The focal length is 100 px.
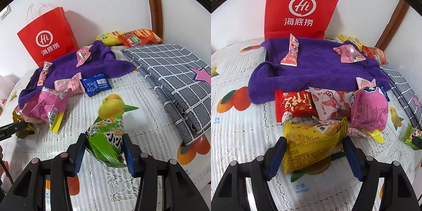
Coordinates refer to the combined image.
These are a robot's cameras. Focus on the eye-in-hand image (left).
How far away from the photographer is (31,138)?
0.609 feet

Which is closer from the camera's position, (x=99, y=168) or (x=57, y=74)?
(x=99, y=168)

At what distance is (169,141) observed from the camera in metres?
0.13

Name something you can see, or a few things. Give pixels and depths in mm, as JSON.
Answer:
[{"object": "green snack packet", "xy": [108, 141], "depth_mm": 104}, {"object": "pink packet", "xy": [69, 85], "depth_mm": 229}, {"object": "folded grey checked cloth", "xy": [183, 78], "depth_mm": 166}, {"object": "blue packet", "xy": [96, 84], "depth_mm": 221}]

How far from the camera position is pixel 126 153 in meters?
0.09

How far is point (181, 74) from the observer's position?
17.8 cm

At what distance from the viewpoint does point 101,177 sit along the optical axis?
4.77 inches

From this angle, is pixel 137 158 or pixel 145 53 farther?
pixel 145 53

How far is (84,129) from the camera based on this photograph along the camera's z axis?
0.568 ft

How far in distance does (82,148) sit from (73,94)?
0.17 metres

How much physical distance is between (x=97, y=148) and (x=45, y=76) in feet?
1.21

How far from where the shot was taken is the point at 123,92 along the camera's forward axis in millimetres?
214

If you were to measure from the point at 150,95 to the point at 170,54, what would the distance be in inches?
8.09

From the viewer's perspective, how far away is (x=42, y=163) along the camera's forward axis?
0.06 metres

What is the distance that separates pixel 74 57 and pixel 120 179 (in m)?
0.43

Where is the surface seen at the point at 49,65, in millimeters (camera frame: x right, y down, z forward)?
(-240, -173, 357)

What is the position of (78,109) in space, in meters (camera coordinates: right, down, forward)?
(-0.057, 0.009, 0.209)

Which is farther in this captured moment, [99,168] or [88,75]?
[88,75]
